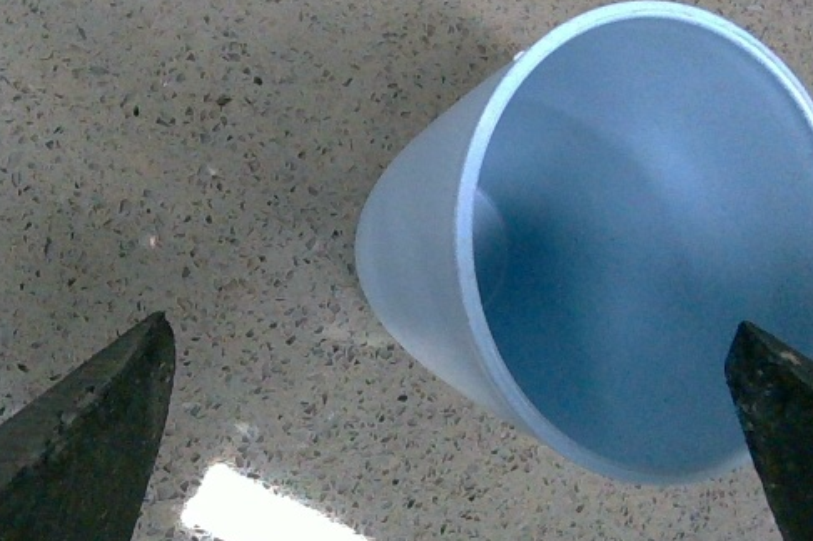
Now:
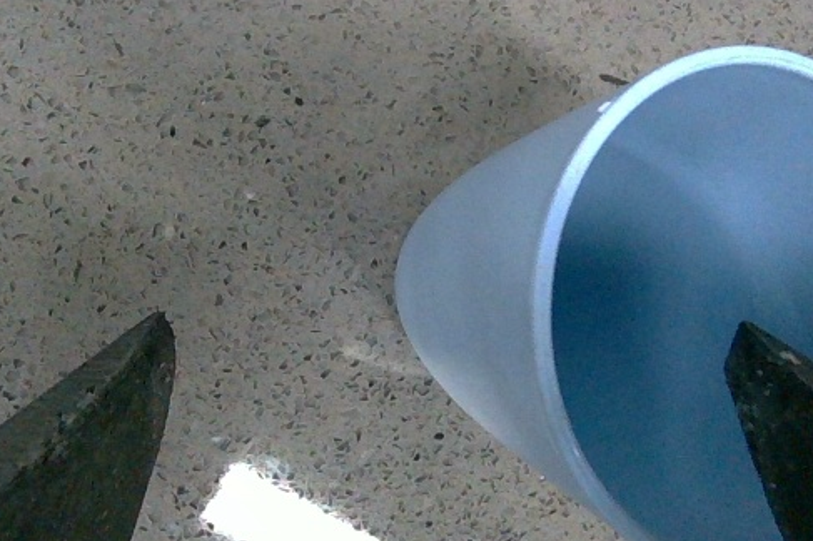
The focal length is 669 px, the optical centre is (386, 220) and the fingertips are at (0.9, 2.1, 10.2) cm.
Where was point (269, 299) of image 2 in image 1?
[234, 270]
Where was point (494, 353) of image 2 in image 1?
[439, 310]
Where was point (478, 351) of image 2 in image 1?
[426, 311]
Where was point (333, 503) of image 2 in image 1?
[301, 464]
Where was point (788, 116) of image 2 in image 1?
[695, 70]
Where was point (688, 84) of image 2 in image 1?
[594, 39]
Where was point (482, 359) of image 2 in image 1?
[431, 318]
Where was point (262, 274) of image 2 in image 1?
[227, 246]
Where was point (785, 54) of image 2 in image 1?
[687, 8]
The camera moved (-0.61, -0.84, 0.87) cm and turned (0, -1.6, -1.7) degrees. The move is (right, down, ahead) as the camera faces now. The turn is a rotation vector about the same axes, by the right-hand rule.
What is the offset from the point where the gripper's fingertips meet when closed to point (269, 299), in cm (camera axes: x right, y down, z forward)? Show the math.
In image 1: (234, 270)
Lens distortion: small
Without the rotation = (234, 270) rotated by (0, 1.6, 1.7) degrees = (252, 265)
Disparity in y = 265 - 299 = -34 px
Pixels from centre = 265 - 220 = 45 px
Depth = (focal length · move down - pixels from centre · move ahead) / disparity = (669 · (-0.84) - 45 · 0.87) / (-34) = (-561.96 - 39.15) / (-34) = -601.11 / (-34) = 17.7 cm
Right of the camera = (x - centre x) · depth / focal length = (269 - 386) · 17.7 / 669 = -3.1 cm
Down from the camera = (y - centre y) · depth / focal length = (299 - 220) · 17.7 / 669 = 2.1 cm
Offset = (right, down, depth) - fingertips = (-3.1, 2.1, 17.7) - (0.9, 2.1, 10.2) = (-4.0, 0.0, 7.5) cm
Between the fingers? no
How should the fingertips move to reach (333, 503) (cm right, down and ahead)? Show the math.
In image 1: (301, 464)
Lens distortion: small
Without the rotation = (301, 464) rotated by (0, 1.6, 1.7) degrees = (313, 461)
Disparity in y = 461 - 503 = -42 px
Pixels from centre = 461 - 220 = 241 px
Depth = (focal length · move down - pixels from centre · move ahead) / disparity = (669 · (-0.84) - 241 · 0.87) / (-42) = (-561.96 - 209.67) / (-42) = -771.63 / (-42) = 18.4 cm
Right of the camera = (x - centre x) · depth / focal length = (333 - 386) · 18.4 / 669 = -1.5 cm
Down from the camera = (y - centre y) · depth / focal length = (503 - 220) · 18.4 / 669 = 7.8 cm
Offset = (right, down, depth) - fingertips = (-1.5, 7.8, 18.4) - (0.9, 2.1, 10.2) = (-2.4, 5.7, 8.2) cm
Between the fingers? no
